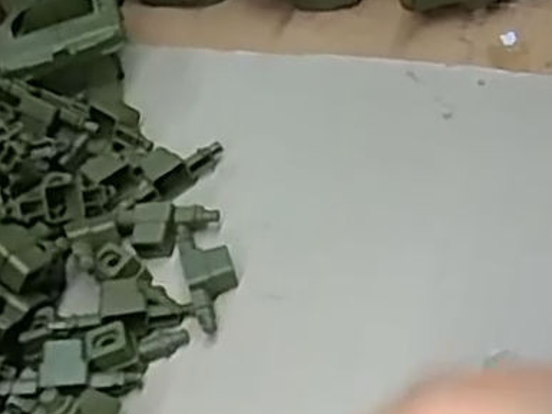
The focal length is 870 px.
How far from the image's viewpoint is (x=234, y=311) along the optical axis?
0.465 m

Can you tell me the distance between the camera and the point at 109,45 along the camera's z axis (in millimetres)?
552

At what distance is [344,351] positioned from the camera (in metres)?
0.433

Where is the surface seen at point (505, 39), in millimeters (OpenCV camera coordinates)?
(149, -109, 548)

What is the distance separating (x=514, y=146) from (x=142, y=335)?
9.00 inches

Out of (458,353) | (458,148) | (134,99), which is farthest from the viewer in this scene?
(134,99)

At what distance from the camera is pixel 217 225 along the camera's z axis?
1.632 feet

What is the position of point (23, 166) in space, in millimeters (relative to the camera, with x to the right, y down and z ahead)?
(-135, -23, 505)

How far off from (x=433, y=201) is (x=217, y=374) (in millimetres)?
146

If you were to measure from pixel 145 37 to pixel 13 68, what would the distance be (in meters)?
0.101

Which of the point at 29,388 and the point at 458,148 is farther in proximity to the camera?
the point at 458,148

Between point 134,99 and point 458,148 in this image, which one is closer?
point 458,148

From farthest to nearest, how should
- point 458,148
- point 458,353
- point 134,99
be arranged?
point 134,99, point 458,148, point 458,353

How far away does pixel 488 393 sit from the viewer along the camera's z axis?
238mm

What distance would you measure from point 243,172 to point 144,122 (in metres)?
0.077

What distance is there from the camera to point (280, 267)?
1.564 feet

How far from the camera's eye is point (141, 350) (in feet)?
1.500

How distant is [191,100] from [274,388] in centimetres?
20.8

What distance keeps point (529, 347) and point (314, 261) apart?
0.410 feet

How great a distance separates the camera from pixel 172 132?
542mm

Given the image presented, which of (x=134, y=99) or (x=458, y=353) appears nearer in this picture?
(x=458, y=353)

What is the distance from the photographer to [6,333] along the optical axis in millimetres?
448

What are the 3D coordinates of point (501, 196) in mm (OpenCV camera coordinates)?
(124, -5, 469)
